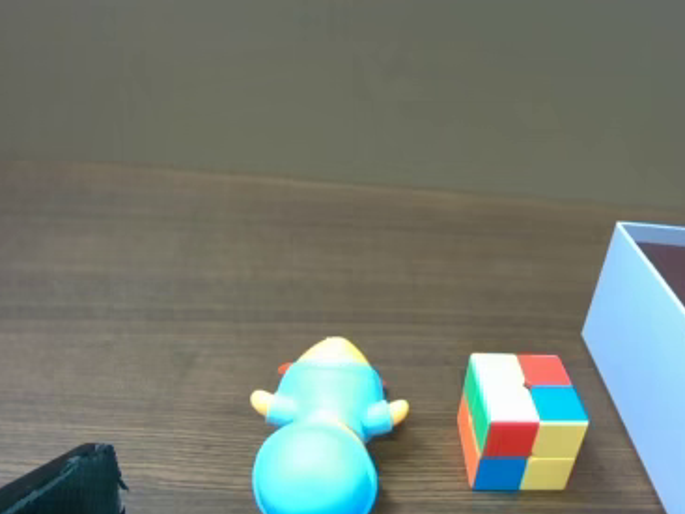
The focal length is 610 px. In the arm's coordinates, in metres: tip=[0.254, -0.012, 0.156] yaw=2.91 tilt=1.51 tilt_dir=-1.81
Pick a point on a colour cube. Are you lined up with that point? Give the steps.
Colour cube: pixel (521, 415)
Spot straight below the gripper: below the image
Error right in the image ≈ 0.065 m
Error up in the image ≈ 0.144 m
Image right, in the arm's axes = (cos(yaw), sin(yaw)) = (cos(2.91), sin(2.91)) = (-0.973, 0.230)
Image up, in the arm's axes = (-sin(yaw), cos(yaw)) = (-0.230, -0.973)
Move = error right * image right + error up * image up = 0.065 * (-0.973, 0.230) + 0.144 * (-0.230, -0.973) = (-0.096, -0.125) m
Goal = tip + move = (0.254, -0.012) + (-0.096, -0.125) = (0.158, -0.137) m
Length of the move = sqrt((-0.096)^2 + (-0.125)^2) = 0.158 m
Lined up (within 0.02 m)? 0.158 >= 0.02, so no
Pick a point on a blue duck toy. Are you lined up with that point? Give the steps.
Blue duck toy: pixel (314, 481)
Spot straight below the gripper: below the image
Error right in the image ≈ -0.025 m
Error up in the image ≈ 0.104 m
Image right, in the arm's axes = (cos(yaw), sin(yaw)) = (cos(2.91), sin(2.91)) = (-0.973, 0.230)
Image up, in the arm's axes = (-sin(yaw), cos(yaw)) = (-0.230, -0.973)
Move = error right * image right + error up * image up = -0.025 * (-0.973, 0.230) + 0.104 * (-0.230, -0.973) = (0.000, -0.107) m
Goal = tip + move = (0.254, -0.012) + (0.000, -0.107) = (0.254, -0.119) m
Length of the move = sqrt(0.000^2 + (-0.107)^2) = 0.107 m
Lined up (within 0.02 m)? 0.107 >= 0.02, so no
